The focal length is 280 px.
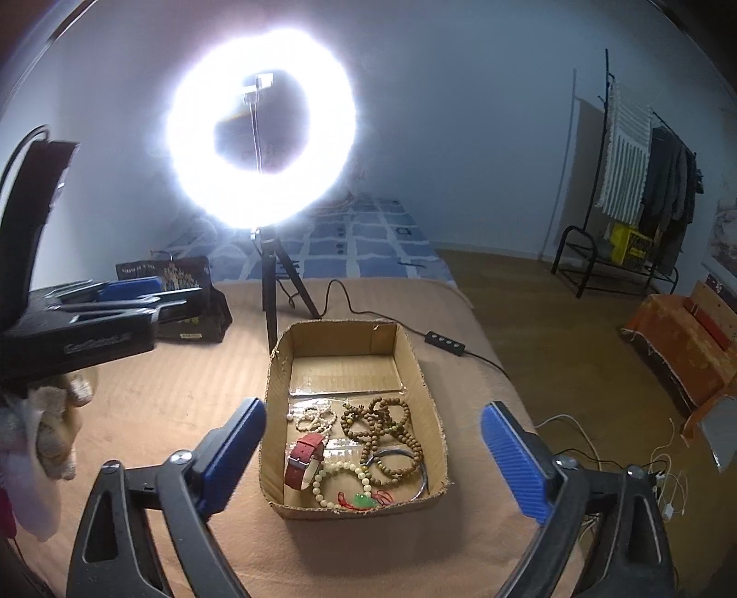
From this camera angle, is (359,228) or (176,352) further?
(359,228)

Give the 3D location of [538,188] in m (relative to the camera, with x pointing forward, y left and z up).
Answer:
(1.520, -1.125, 0.888)

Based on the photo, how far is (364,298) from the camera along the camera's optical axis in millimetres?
581

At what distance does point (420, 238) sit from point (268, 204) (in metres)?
0.710

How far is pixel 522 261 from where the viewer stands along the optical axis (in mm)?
1770

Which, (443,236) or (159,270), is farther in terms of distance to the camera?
(443,236)

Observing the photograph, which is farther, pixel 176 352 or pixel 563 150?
pixel 563 150

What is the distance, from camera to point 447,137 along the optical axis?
134.8 cm

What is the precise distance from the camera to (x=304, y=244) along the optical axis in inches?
33.40

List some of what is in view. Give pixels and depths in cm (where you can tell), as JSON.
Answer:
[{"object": "shallow cardboard box", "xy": [430, 391]}, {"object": "thin bangle", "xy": [425, 482]}, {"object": "black tripod", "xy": [271, 295], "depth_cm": 42.1}, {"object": "green pendant", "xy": [364, 499], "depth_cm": 23.8}, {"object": "red-strapped watch", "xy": [301, 460], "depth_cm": 22.8}, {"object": "white pearl strand", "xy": [318, 416]}]

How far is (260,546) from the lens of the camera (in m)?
0.197

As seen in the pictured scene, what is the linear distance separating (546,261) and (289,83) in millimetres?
2111

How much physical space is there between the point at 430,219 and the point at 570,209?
1.113 m

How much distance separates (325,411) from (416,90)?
1.641 meters

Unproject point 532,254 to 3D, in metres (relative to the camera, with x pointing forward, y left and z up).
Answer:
(1.813, -1.188, 0.486)

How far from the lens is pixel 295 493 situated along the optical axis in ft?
0.813

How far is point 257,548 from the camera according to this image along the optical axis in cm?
19.4

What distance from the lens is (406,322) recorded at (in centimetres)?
52.4
